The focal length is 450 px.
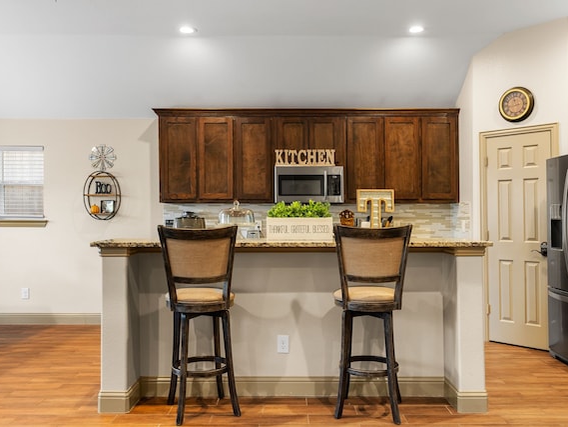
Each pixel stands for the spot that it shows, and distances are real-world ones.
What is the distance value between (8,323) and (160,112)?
2.95 m

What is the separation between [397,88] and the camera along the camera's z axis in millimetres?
4860

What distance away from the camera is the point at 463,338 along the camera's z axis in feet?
9.06

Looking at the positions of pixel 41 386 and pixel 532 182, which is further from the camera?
pixel 532 182

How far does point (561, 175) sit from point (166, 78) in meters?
3.82

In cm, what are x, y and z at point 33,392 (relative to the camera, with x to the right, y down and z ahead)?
(-172, 123, 314)

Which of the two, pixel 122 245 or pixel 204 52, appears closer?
pixel 122 245

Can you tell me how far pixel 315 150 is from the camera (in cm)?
480

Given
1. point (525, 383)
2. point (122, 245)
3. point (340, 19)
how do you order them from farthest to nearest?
point (340, 19) > point (525, 383) > point (122, 245)

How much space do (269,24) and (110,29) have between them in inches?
57.9

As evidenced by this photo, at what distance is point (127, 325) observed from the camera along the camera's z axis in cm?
283

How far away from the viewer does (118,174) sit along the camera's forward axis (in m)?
5.26

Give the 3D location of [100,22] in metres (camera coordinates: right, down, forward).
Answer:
(-1.64, -1.70, 4.07)

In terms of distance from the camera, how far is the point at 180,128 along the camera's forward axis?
4991 mm

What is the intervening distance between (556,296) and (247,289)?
2623 mm

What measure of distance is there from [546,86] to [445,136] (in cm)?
114

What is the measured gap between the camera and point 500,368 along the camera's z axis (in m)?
3.61

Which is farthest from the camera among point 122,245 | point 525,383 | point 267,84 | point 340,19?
point 267,84

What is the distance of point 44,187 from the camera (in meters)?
5.25

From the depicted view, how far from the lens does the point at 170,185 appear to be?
4980 mm

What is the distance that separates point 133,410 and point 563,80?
170 inches

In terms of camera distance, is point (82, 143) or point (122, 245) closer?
point (122, 245)

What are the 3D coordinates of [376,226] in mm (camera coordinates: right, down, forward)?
(961, 134, 4680)
